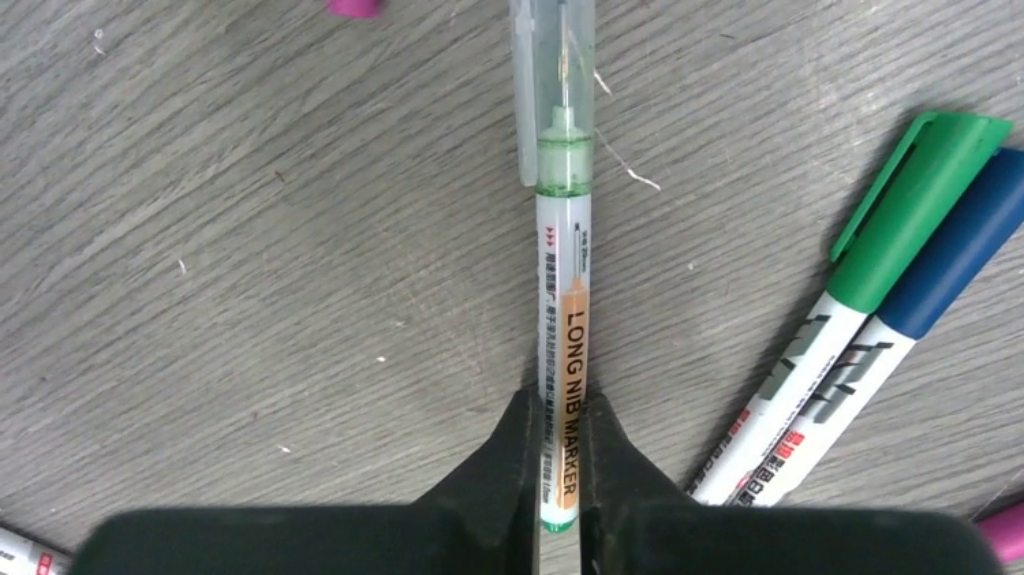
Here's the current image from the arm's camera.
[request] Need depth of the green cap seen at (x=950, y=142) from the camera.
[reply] ~10.7 cm
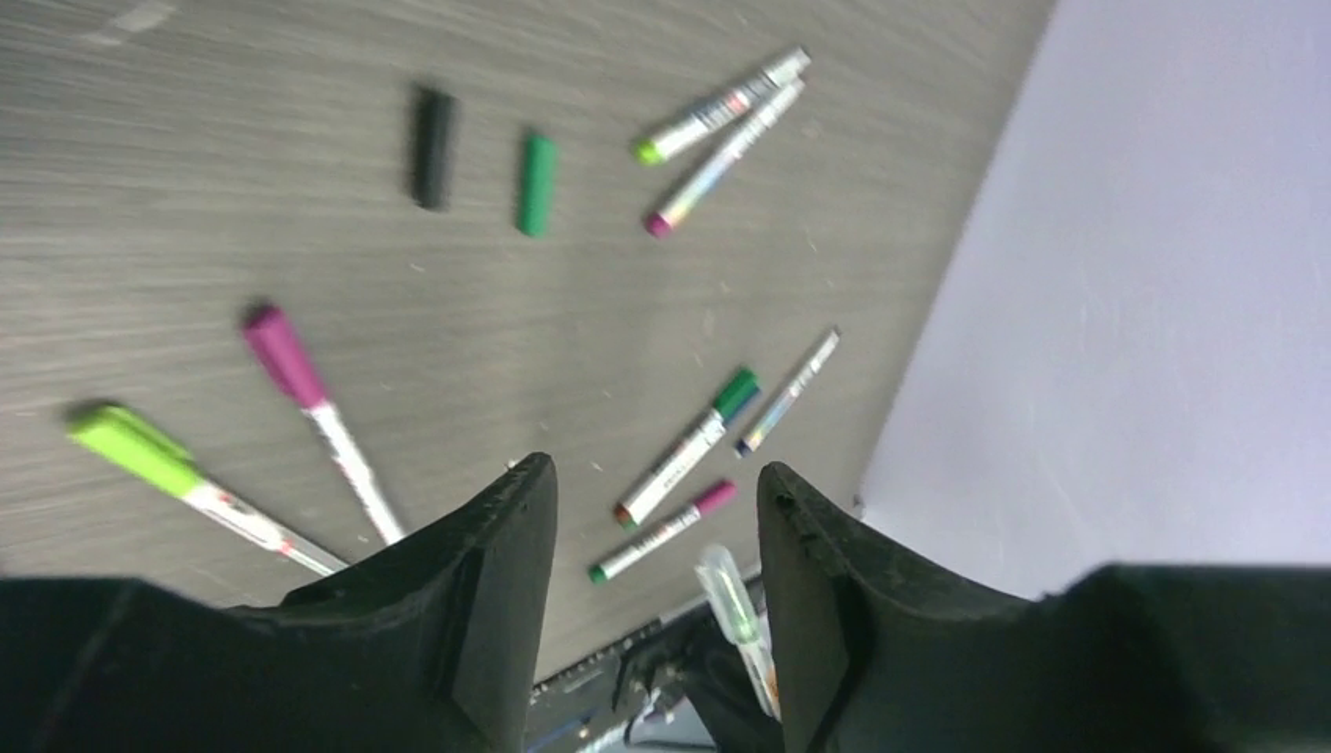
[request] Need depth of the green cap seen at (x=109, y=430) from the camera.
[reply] ~21.0 cm
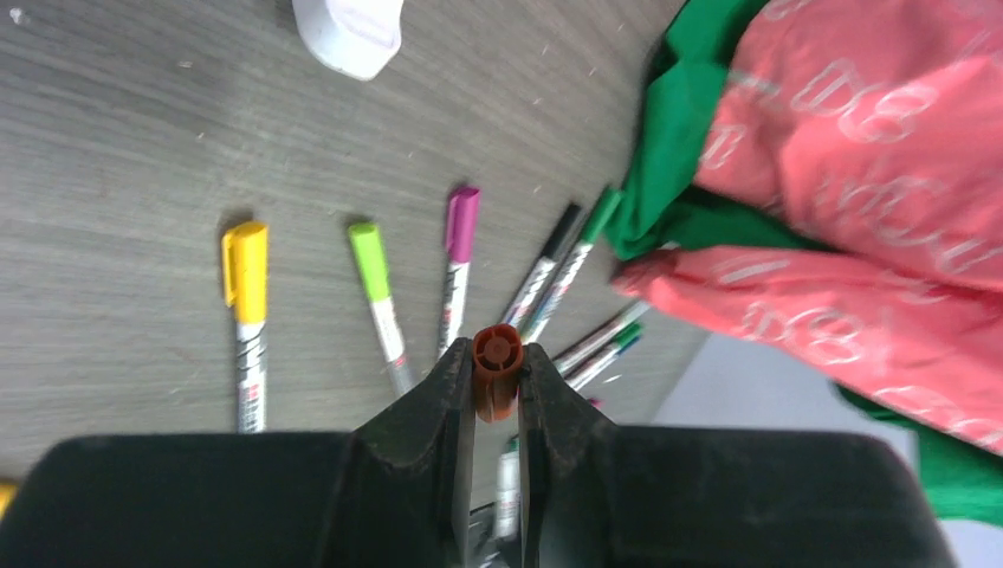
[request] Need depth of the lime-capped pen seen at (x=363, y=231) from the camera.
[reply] ~22.1 cm
